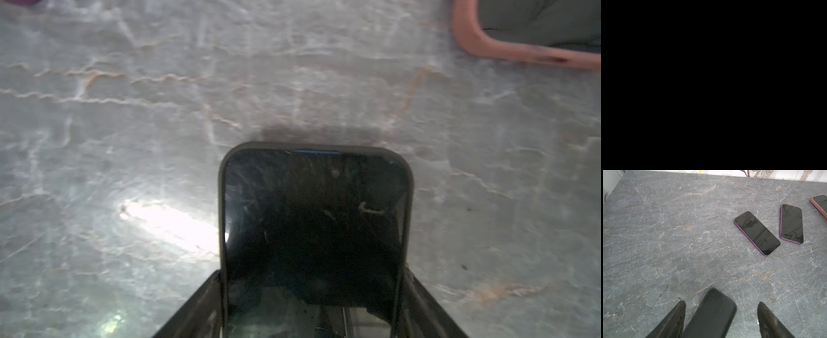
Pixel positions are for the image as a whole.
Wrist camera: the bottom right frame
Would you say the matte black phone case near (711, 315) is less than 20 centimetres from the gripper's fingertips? Yep
